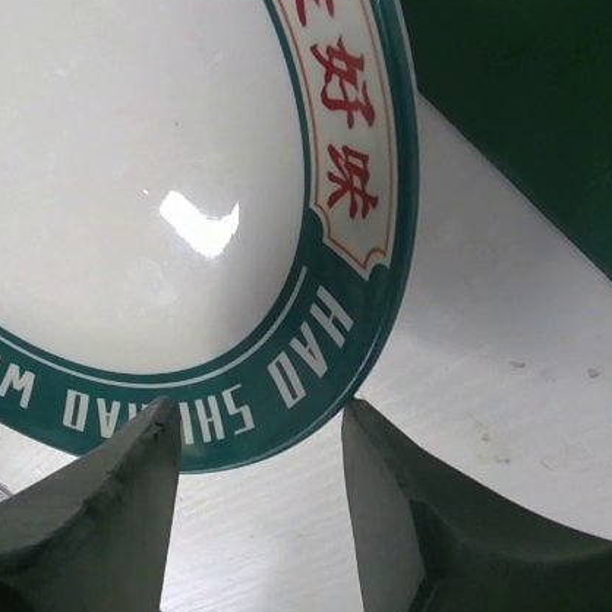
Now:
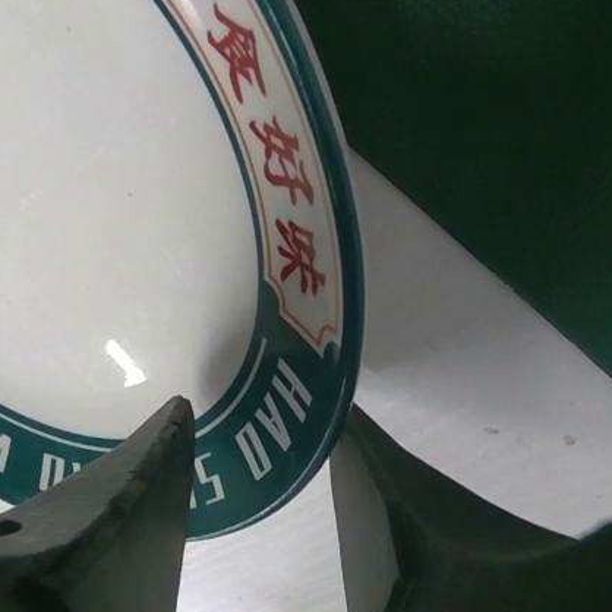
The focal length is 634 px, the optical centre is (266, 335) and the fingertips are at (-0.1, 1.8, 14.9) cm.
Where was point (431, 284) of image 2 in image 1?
[470, 218]
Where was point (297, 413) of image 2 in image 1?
[336, 339]
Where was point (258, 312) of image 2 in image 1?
[300, 241]
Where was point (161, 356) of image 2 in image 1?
[193, 290]
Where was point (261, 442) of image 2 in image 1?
[295, 370]
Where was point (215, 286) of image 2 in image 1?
[255, 218]
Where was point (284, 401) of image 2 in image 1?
[322, 328]
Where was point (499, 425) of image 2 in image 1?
[526, 359]
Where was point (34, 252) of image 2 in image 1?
[72, 180]
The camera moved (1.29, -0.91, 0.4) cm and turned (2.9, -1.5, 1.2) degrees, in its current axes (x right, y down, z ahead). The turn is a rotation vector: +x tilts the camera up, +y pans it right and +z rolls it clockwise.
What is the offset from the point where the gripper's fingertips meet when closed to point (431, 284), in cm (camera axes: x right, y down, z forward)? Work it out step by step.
In image 1: (470, 218)
Lens distortion: small
Corrected for the turn = (470, 218) rotated by (-2.9, 1.5, -1.2) degrees = (485, 246)
Disparity in x = 485 − 431 = 54 px
Pixels from centre = 485 − 266 = 219 px
Depth = (focal length × move right − pixels from centre × move ahead) ÷ disparity = (634 × 1.29 − 219 × 0.4) ÷ 54 = (817.86 − 87.6) ÷ 54 = 730.26 ÷ 54 = 13.5 cm
Right of the camera = (x − centre x) × depth ÷ focal length = (431 − 266) × 13.5 ÷ 634 = 3.5 cm
Down from the camera = (y − centre y) × depth ÷ focal length = (284 − 335) × 13.5 ÷ 634 = -1.1 cm
Offset = (right, down, depth) − fingertips = (3.5, -1.1, 13.5) − (-0.1, 1.8, 14.9) = (3.6, -2.9, -1.4) cm
Would closing now pinch that exact spot? no
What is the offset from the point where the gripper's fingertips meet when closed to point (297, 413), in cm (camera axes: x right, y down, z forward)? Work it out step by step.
In image 1: (336, 339)
Lens distortion: small
Corrected for the turn = (336, 339) rotated by (-2.9, 1.5, -1.2) degrees = (353, 370)
Disparity in x = 353 − 297 = 56 px
Pixels from centre = 353 − 266 = 87 px
Depth = (focal length × move right − pixels from centre × move ahead) ÷ disparity = (634 × 1.29 − 87 × 0.4) ÷ 56 = (817.86 − 34.8) ÷ 56 = 783.06 ÷ 56 = 14.0 cm
Right of the camera = (x − centre x) × depth ÷ focal length = (297 − 266) × 14.0 ÷ 634 = 0.7 cm
Down from the camera = (y − centre y) × depth ÷ focal length = (413 − 335) × 14.0 ÷ 634 = 1.7 cm
Offset = (right, down, depth) − fingertips = (0.7, 1.7, 14.0) − (-0.1, 1.8, 14.9) = (0.8, -0.1, -0.9) cm
Would closing now pinch that exact spot? yes
